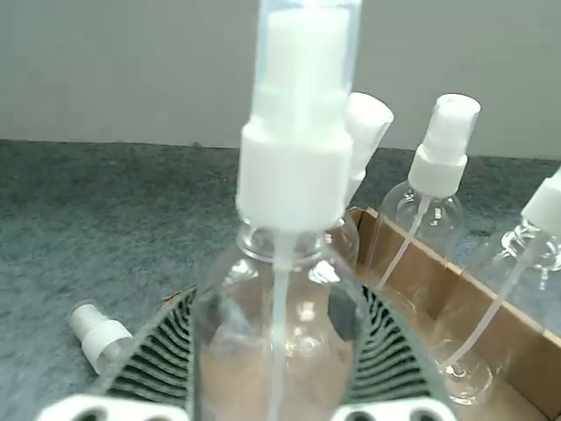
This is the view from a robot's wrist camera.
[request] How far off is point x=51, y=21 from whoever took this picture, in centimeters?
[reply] roughly 32.9 centimeters
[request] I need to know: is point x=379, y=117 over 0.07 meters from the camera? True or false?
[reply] true
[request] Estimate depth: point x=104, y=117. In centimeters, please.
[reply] roughly 38.4 centimeters
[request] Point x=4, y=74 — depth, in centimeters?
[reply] roughly 35.3 centimeters
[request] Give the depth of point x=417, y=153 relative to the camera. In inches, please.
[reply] roughly 6.9 inches
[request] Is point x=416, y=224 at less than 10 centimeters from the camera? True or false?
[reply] false
